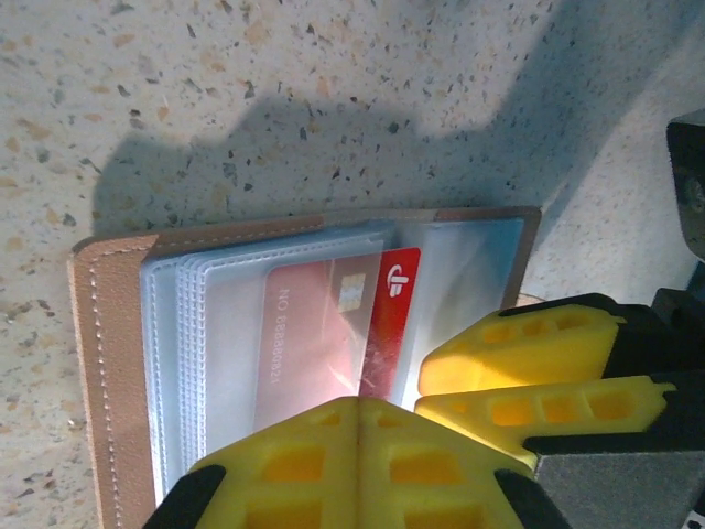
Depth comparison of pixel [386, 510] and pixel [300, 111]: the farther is pixel [300, 111].
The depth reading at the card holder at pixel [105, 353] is 0.089 m.
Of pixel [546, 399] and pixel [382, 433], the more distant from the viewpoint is pixel [546, 399].
